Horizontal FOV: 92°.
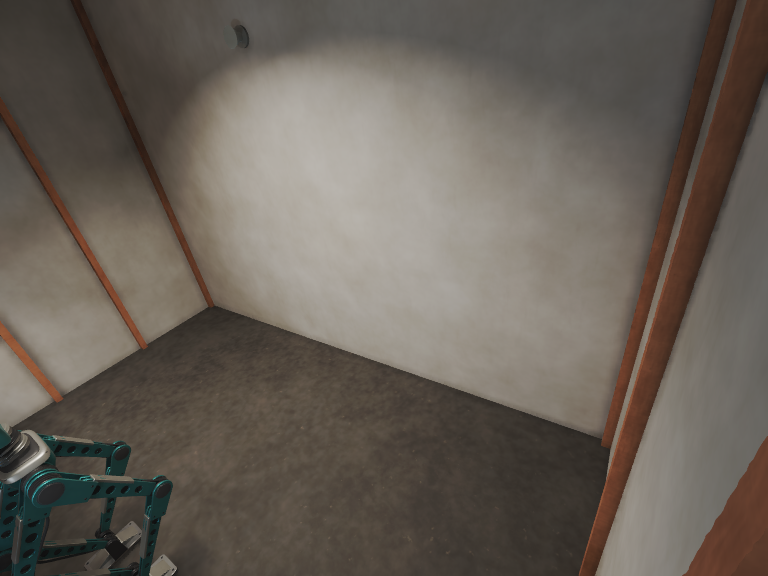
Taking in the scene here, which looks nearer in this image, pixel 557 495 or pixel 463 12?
pixel 463 12

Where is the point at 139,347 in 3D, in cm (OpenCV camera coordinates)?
(-195.1, 47.5, 295.8)

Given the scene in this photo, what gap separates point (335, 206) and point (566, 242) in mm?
1133

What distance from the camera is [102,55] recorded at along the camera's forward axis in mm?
2400

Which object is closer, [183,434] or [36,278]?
[183,434]

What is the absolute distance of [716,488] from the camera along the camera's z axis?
0.360 meters

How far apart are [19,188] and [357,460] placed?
2.541m

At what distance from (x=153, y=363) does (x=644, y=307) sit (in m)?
3.066

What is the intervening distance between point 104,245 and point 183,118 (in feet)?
3.637

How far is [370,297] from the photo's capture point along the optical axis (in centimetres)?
217.9

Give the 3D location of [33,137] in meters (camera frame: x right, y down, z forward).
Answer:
(-2.107, -0.905, 2.229)

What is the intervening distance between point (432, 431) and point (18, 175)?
2.826m

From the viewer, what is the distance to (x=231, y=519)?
168.6 centimetres

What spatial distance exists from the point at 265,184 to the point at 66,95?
4.673 ft

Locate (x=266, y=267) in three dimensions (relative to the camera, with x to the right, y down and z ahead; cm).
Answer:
(-83.1, -14.5, 262.2)

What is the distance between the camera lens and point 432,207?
1651 mm

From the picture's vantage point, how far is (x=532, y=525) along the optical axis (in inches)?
59.11

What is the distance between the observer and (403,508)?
162.6 cm

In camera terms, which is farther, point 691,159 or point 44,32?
point 44,32

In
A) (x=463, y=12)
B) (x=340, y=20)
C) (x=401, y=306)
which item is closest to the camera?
(x=463, y=12)

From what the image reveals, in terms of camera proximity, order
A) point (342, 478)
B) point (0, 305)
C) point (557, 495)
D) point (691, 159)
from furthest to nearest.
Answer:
point (0, 305) > point (342, 478) > point (557, 495) > point (691, 159)

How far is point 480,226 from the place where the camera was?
1571 millimetres

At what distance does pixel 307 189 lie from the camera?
2018 mm
